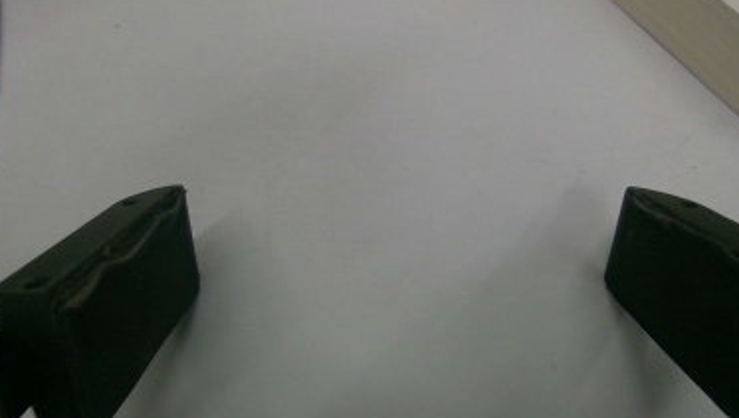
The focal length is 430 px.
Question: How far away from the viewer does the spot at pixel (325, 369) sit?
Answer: approximately 3.4 inches

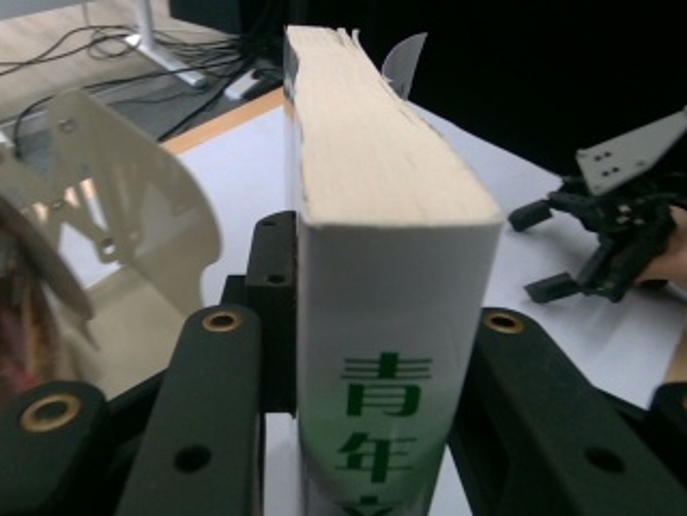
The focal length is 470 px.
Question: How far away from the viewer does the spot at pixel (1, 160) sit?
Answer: approximately 10.3 inches

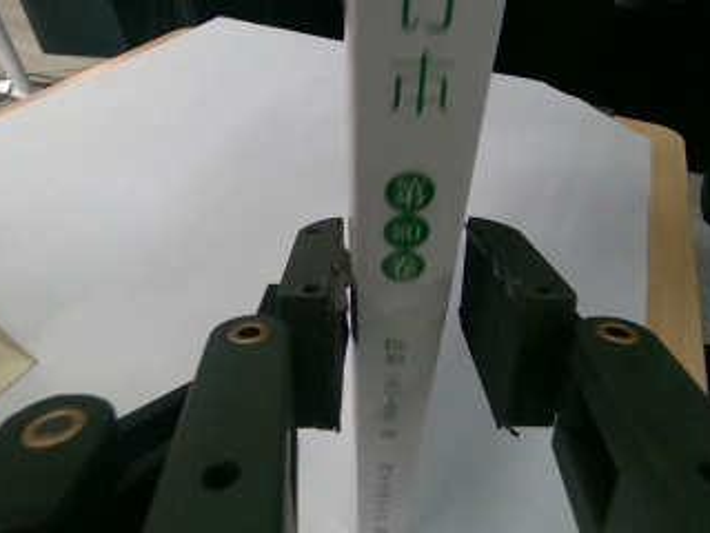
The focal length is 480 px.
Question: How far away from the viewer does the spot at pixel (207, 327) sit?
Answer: approximately 9.8 inches

